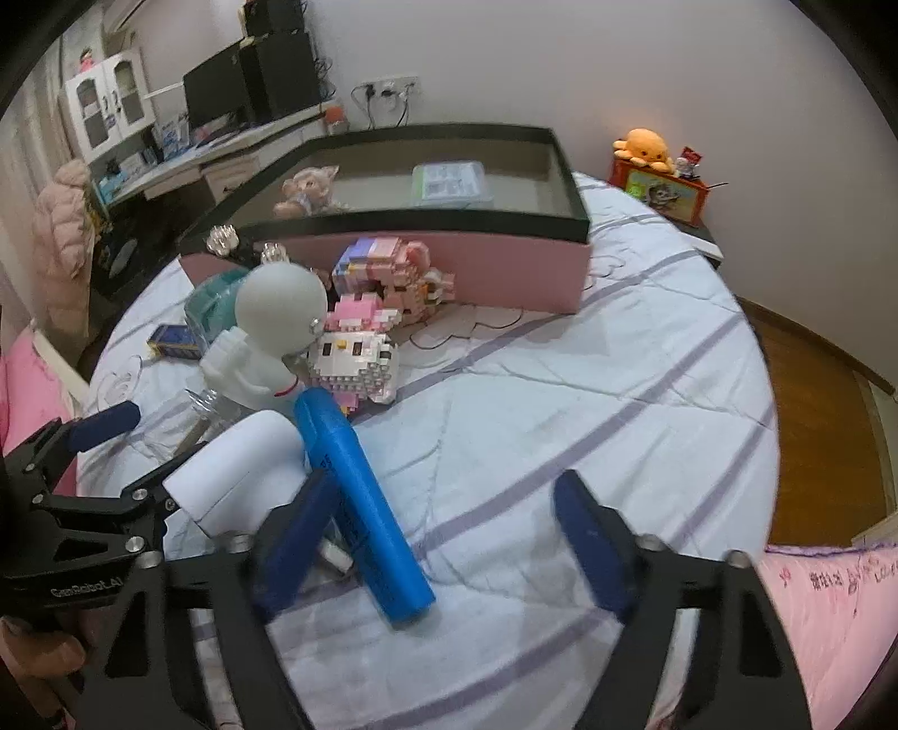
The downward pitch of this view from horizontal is 50 degrees.
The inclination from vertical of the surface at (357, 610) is 90 degrees.
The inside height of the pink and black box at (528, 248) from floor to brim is 51 mm.
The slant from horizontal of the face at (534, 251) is 89 degrees.
